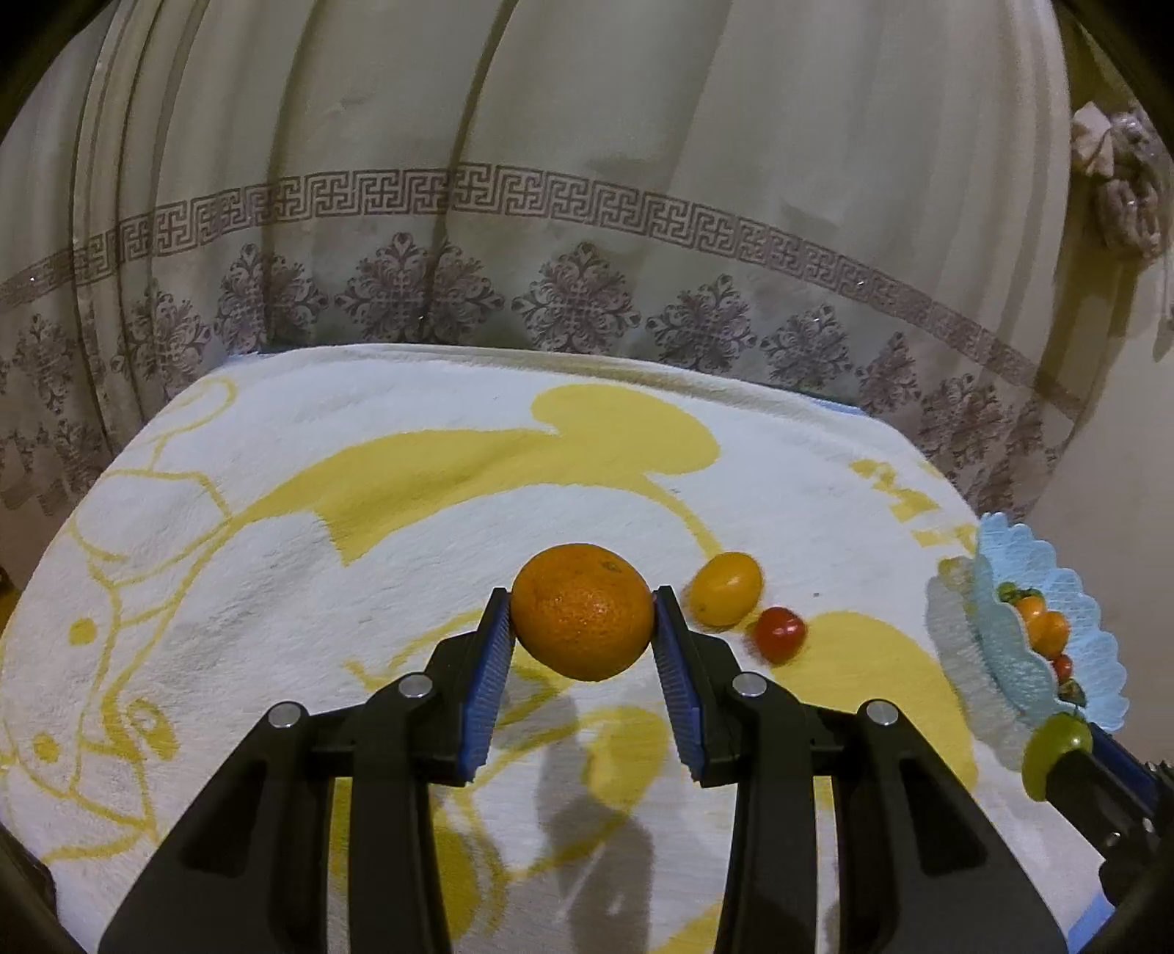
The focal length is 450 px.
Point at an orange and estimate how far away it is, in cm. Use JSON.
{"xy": [580, 607], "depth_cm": 10.3}
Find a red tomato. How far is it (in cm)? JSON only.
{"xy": [780, 634], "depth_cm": 19.8}
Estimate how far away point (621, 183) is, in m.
0.380
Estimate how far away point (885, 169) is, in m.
0.354
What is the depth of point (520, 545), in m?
0.240
